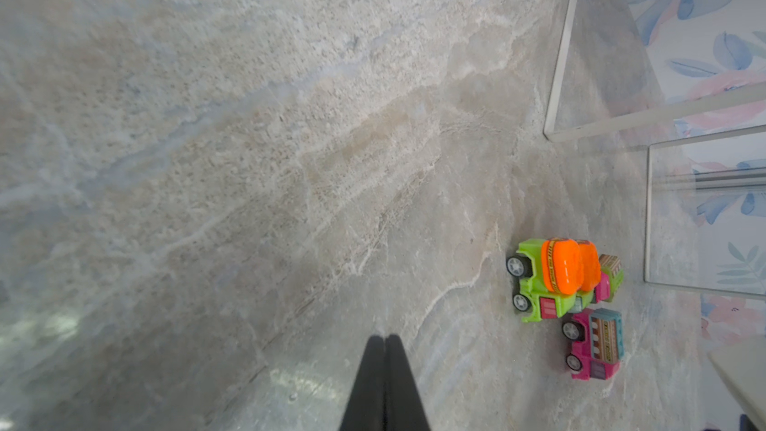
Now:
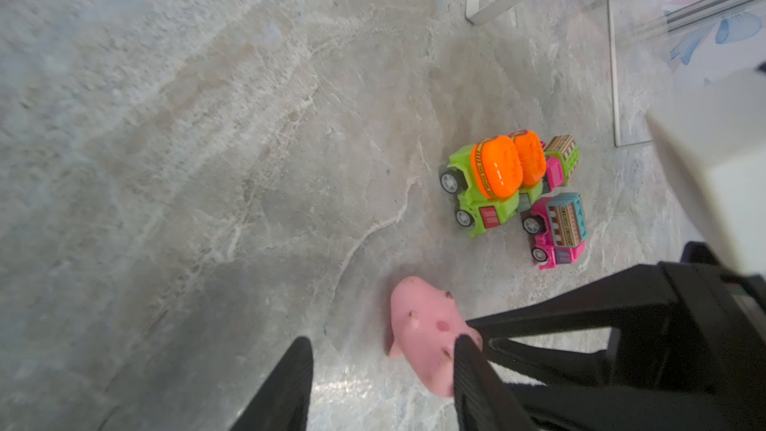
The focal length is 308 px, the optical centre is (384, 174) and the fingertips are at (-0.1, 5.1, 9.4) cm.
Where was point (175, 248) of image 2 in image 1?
[330, 251]
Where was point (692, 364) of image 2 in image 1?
out of view
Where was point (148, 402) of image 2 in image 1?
[284, 372]
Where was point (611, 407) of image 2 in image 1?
out of view
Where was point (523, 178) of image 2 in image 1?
[584, 282]
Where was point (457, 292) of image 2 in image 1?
[503, 371]
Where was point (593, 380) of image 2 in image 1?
out of view
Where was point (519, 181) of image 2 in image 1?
[580, 284]
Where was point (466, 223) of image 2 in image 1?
[522, 307]
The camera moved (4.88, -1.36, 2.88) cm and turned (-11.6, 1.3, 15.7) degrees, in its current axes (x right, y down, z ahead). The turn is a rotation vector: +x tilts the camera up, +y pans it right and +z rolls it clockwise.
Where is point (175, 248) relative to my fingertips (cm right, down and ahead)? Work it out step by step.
Same point in image 1: (330, 251)
Lens distortion: small
With the camera's turn undone = (330, 251) rotated by (11.6, -1.3, -15.7) degrees = (339, 200)
Parallax in x = 339 - 175 = 164 px
Pixels from centre = 339 - 384 = -45 px
Depth = (focal length * move right - pixels from centre * move ahead) / parallax = (308 * 4.88 - (-45) * 2.88) / 164 = (1503.04 - (-129.6)) / 164 = 1632.64 / 164 = 10.0 cm
Right of the camera ≈ -6.7 cm
Down from the camera ≈ 2.2 cm
From the fingertips = (right, down, depth) - fingertips = (-6.7, 2.2, 10.0) - (-0.1, 5.1, 9.4) = (-6.6, -2.9, 0.6) cm
Between the fingers? no
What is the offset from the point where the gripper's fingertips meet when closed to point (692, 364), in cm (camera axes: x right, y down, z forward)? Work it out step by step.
Same point in image 1: out of view, so can't triangulate
Depth by eye ≈ 9.8 cm
Right of the camera ≈ 9.8 cm
Down from the camera ≈ 5.7 cm
From the fingertips = (right, down, depth) - fingertips = (9.8, 5.7, 9.8) - (-0.1, 5.1, 9.4) = (9.9, 0.6, 0.4) cm
Between the fingers? no
